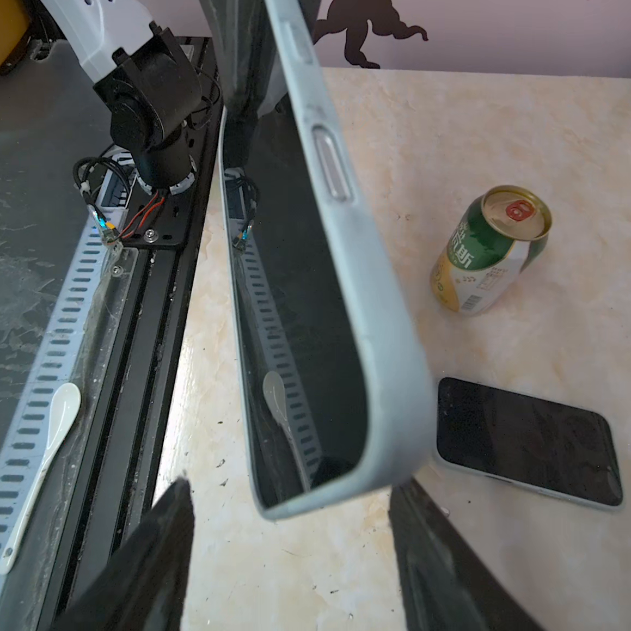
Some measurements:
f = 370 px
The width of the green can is 0.06 m.
